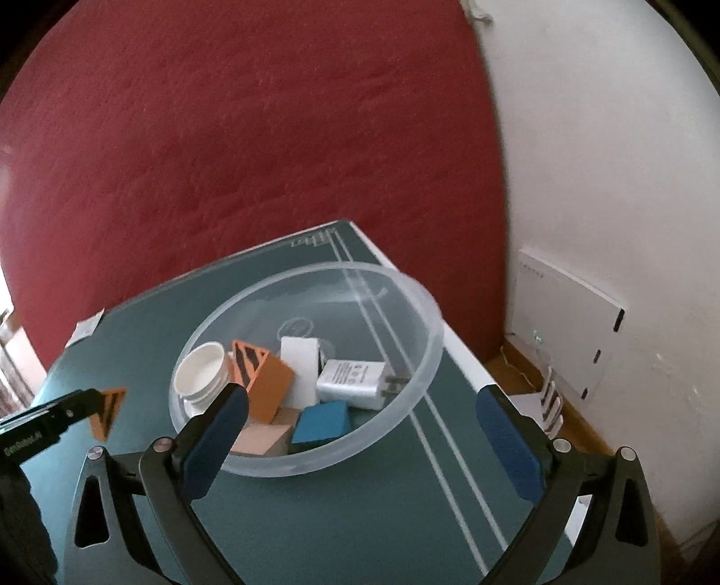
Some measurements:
Report the depth value at the point at (281, 481).
1: 14.2 cm
2: 8.0 cm
1

How far from the camera would you say the point at (406, 406) is?
1: 36.7 cm
2: 60.2 cm
3: 13.6 cm
4: 22.3 cm
3

Compare the depth of the point at (250, 268) and the point at (243, 211); which is closer to the camera?
1: the point at (250, 268)
2: the point at (243, 211)
1

Which has the larger depth value, the point at (311, 292) or the point at (362, 504)?
1: the point at (311, 292)
2: the point at (362, 504)
1

How far is the point at (281, 481) to the point at (406, 406)?
1: 9.3 cm
2: 15.0 cm
3: 24.2 cm
1

Tell me the distance between the camera and the point at (333, 502).
1: 2.9 cm
2: 26.5 cm
3: 6.1 cm
4: 12.7 cm
4

how far is the point at (250, 268) from the point at (243, 211) in real life
1: 8.8 cm
2: 18.9 cm
2

